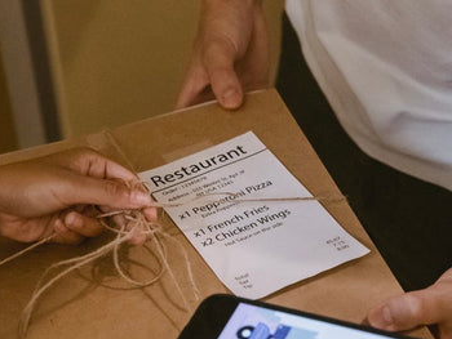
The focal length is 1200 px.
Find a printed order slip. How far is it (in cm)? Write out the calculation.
Pixel: (251, 219)
Edge pixels: (147, 170), (333, 266)
Size in the image = √((333 - 147)² + (266 - 170)²) = 209 px
Real size ≈ 13.0 cm
Distance = focal length · real size / size in the image = 1200 · 13.0 / 209 = 74.6 cm
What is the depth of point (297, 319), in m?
0.68
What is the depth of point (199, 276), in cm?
71.8
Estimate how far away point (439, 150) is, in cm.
80.4
